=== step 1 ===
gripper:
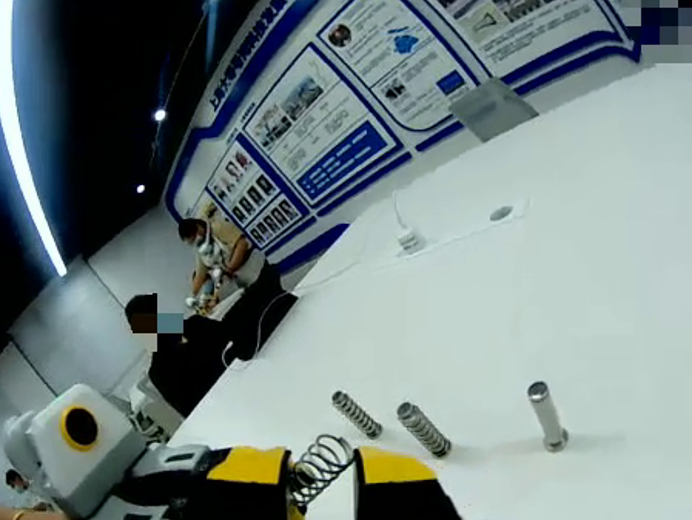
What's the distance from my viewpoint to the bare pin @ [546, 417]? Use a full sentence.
The distance from the camera to the bare pin @ [546, 417] is 0.135 m.
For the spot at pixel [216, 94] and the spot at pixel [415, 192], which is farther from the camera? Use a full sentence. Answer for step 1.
Of the spot at pixel [216, 94] and the spot at pixel [415, 192], the one sitting further away is the spot at pixel [216, 94].
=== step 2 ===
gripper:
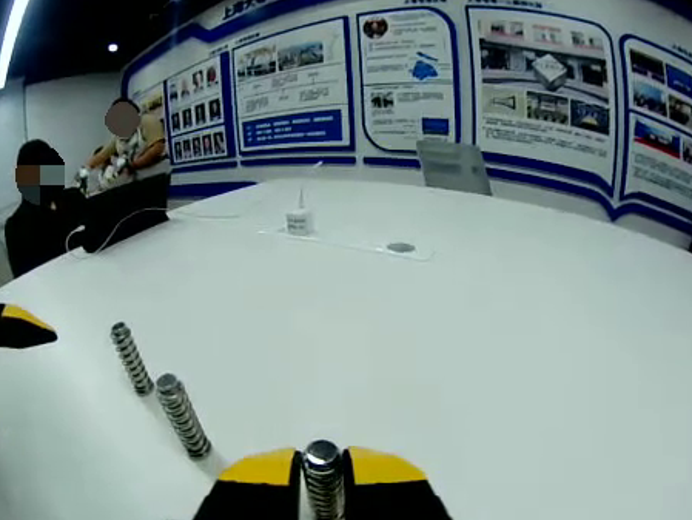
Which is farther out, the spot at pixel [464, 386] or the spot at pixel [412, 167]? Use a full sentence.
Between the spot at pixel [464, 386] and the spot at pixel [412, 167], the greater distance from the camera belongs to the spot at pixel [412, 167].
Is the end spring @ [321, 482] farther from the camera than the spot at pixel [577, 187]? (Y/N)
N.
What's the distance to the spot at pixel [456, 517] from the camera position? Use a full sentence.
The spot at pixel [456, 517] has a depth from the camera of 0.115 m.
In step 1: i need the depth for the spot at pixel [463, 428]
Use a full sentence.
The spot at pixel [463, 428] sits 0.211 m from the camera.
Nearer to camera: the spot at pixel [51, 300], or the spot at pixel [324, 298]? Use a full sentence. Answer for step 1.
Out of the spot at pixel [51, 300] and the spot at pixel [324, 298], closest to the camera is the spot at pixel [324, 298].
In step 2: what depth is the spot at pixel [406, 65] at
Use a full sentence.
The spot at pixel [406, 65] sits 1.892 m from the camera.
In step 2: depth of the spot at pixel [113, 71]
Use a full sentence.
The spot at pixel [113, 71] lies at roughly 3.260 m from the camera.
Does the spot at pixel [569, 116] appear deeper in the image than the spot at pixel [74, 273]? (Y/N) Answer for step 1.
N.
